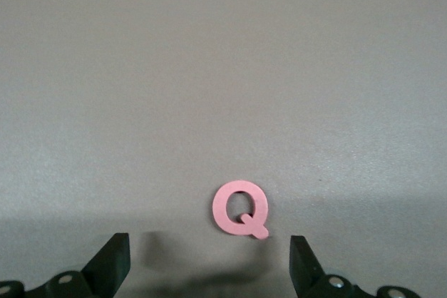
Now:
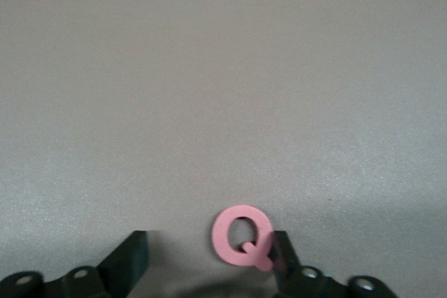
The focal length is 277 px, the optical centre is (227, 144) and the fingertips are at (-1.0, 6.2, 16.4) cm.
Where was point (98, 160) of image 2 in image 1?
[106, 129]
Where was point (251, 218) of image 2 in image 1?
[248, 192]
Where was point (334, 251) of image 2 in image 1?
[320, 227]
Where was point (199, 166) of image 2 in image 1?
[201, 141]
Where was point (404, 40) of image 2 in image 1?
[407, 32]
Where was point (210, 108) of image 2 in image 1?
[214, 87]
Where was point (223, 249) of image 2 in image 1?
[223, 220]
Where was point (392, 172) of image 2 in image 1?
[381, 159]
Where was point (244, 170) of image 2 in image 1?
[242, 147]
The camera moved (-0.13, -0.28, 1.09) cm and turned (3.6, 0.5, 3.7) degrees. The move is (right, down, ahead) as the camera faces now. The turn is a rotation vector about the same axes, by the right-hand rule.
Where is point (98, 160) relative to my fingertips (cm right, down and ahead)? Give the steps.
Same point in image 1: (106, 129)
Lens distortion: small
Corrected for the turn = (106, 129) rotated by (-3.6, -0.5, -3.7) degrees = (103, 154)
Parallax in y = 154 - 160 = -6 px, too small to triangulate
Depth by eye ≈ 16.1 cm
Right of the camera = (x - centre x) × depth / focal length = (98 - 227) × 16.1 / 277 = -7.5 cm
Down from the camera = (y - centre y) × depth / focal length = (160 - 144) × 16.1 / 277 = 0.9 cm
Offset = (right, down, depth) - fingertips = (-7.5, 0.9, 16.1) - (-1.0, 6.2, 16.4) = (-6.5, -5.3, -0.3) cm
Between the fingers? no
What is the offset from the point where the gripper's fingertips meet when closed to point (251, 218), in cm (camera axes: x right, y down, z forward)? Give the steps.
Same point in image 1: (248, 192)
Lens distortion: small
Corrected for the turn = (248, 192) rotated by (-3.6, -0.5, -3.7) degrees = (249, 209)
Parallax in y = 209 - 218 = -9 px, too small to triangulate
Depth by eye ≈ 15.1 cm
Right of the camera = (x - centre x) × depth / focal length = (251 - 227) × 15.1 / 277 = 1.3 cm
Down from the camera = (y - centre y) × depth / focal length = (218 - 144) × 15.1 / 277 = 4.0 cm
Offset = (right, down, depth) - fingertips = (1.3, 4.0, 15.1) - (-1.0, 6.2, 16.4) = (2.3, -2.2, -1.3) cm
Between the fingers? no
